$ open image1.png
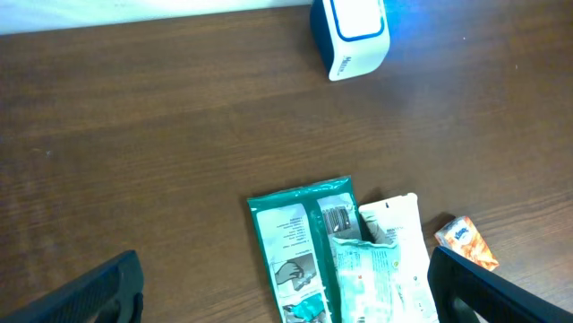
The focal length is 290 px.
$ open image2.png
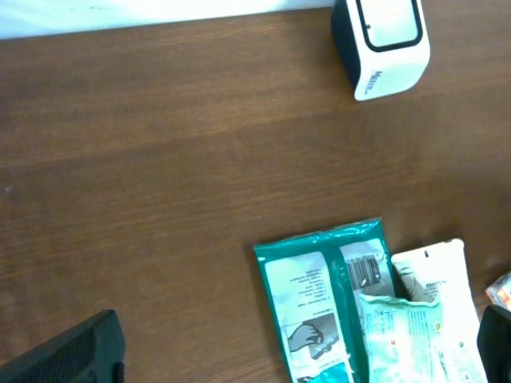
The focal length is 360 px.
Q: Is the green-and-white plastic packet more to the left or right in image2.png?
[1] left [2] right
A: 2
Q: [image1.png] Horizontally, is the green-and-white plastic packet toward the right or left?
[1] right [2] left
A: 1
